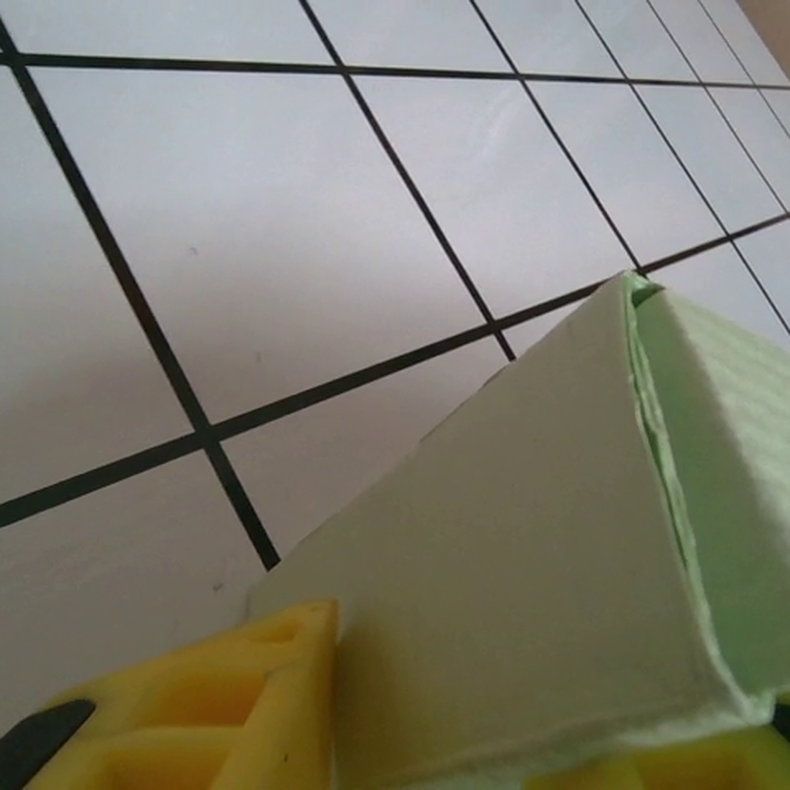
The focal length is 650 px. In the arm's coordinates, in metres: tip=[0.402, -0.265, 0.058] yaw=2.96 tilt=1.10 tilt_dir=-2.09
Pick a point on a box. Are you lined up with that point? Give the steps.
Box: pixel (552, 560)
Spot straight below the gripper: (426, 635)
Error right in the image ≈ -0.004 m
Error up in the image ≈ 0.002 m
Image right, in the arm's axes = (cos(yaw), sin(yaw)) = (cos(2.96), sin(2.96)) = (-0.984, 0.181)
Image up, in the arm's axes = (-sin(yaw), cos(yaw)) = (-0.181, -0.984)
Move = error right × image right + error up × image up = -0.004 × (-0.984, 0.181) + 0.002 × (-0.181, -0.984) = (0.004, -0.003) m
Target = tip + move = (0.402, -0.265) + (0.004, -0.003) = (0.406, -0.268) m
Distance to move = √(0.004² + (-0.003)²) = 0.005 m
Lined up (within 0.02 m)? 0.005 < 0.02, so yes
